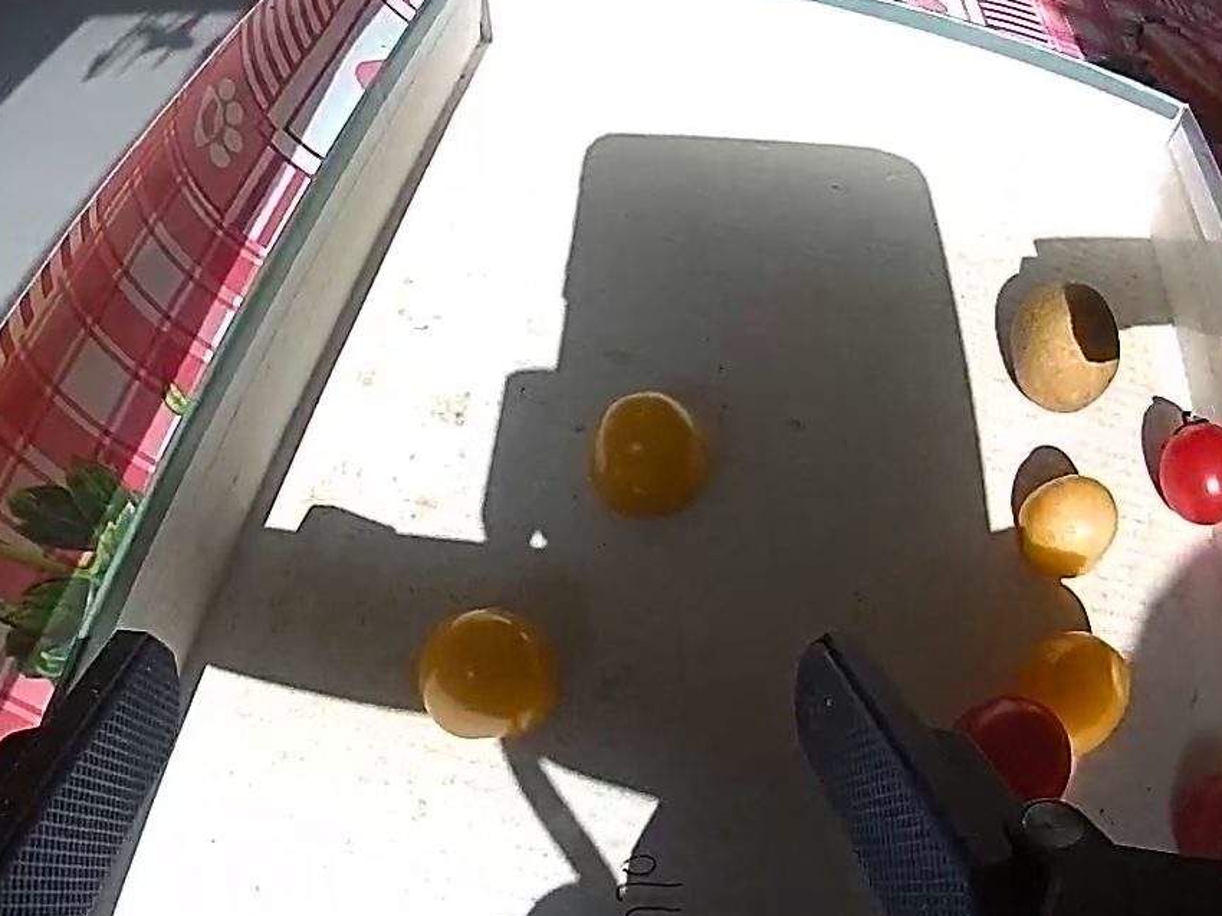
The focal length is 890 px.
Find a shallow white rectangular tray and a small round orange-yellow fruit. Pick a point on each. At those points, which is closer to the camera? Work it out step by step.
Shallow white rectangular tray: pixel (754, 197), depth ≈ 20.0 cm
Small round orange-yellow fruit: pixel (490, 678), depth ≈ 12.7 cm
Compare the depths: 12.7 < 20.0
Answer: small round orange-yellow fruit
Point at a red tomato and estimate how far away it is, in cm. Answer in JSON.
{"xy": [1018, 736], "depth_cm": 11.2}
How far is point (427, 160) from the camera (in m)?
0.210
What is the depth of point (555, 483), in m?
0.160
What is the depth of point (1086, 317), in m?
0.152
